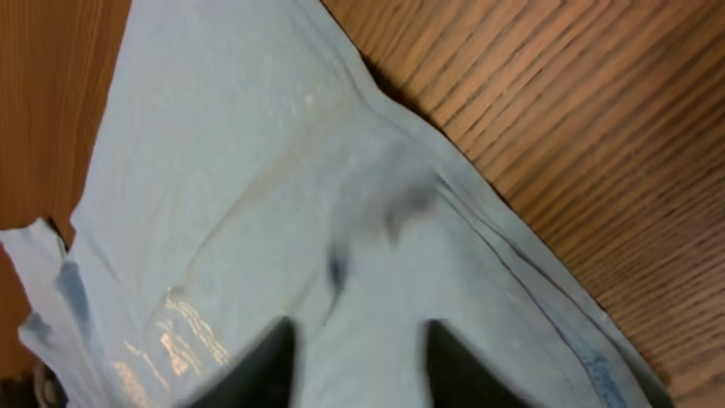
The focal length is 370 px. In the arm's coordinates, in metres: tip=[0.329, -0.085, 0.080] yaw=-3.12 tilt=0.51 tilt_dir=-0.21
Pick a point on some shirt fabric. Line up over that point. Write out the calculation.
Shirt fabric: pixel (227, 170)
Going straight down, the gripper lands at: (454, 225)
Offset right in the image ≈ -0.150 m
Offset up in the image ≈ 0.008 m
Image right, in the arm's axes = (cos(yaw), sin(yaw)) = (cos(-3.12), sin(-3.12)) = (-1.000, -0.022)
Image up, in the arm's axes = (-sin(yaw), cos(yaw)) = (0.022, -1.000)
Move = offset right × image right + offset up × image up = -0.150 × (-1.000, -0.022) + 0.008 × (0.022, -1.000) = (0.150, -0.005) m
New position = tip + move = (0.329, -0.085) + (0.150, -0.005) = (0.479, -0.090) m
Length of the move = √(0.150² + (-0.005)²) = 0.150 m
Lined up before the move (within 0.02 m)? 0.150 ≥ 0.02, so no
